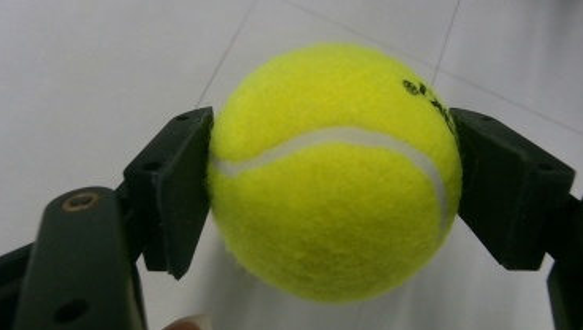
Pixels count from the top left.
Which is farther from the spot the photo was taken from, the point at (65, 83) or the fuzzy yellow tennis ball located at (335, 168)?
point at (65, 83)

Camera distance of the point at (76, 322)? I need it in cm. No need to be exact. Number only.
5

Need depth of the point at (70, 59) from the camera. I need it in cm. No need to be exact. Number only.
14

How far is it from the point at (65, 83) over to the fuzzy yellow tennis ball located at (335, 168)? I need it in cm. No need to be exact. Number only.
12

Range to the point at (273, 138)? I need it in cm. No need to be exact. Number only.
8

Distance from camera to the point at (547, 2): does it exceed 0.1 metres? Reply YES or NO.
YES

